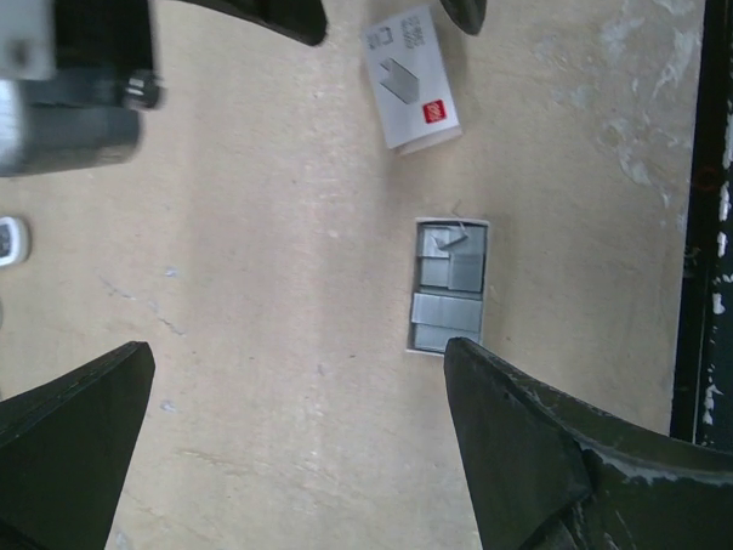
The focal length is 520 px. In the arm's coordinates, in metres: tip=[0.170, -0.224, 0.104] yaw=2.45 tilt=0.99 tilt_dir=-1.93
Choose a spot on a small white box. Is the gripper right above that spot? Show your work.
Small white box: pixel (402, 45)
Spot straight below the gripper: (397, 336)
Offset right in the image ≈ 0.009 m
Offset up in the image ≈ 0.121 m
Image right, in the arm's axes = (cos(yaw), sin(yaw)) = (cos(2.45), sin(2.45)) = (-0.770, 0.638)
Image up, in the arm's axes = (-sin(yaw), cos(yaw)) = (-0.638, -0.770)
Move = offset right * image right + offset up * image up = 0.009 * (-0.770, 0.638) + 0.121 * (-0.638, -0.770) = (-0.084, -0.087) m
New position = tip + move = (0.170, -0.224) + (-0.084, -0.087) = (0.086, -0.311) m
Distance to move = sqrt((-0.084)^2 + (-0.087)^2) = 0.121 m
Lined up (within 0.02 m)? 0.121 >= 0.02, so no
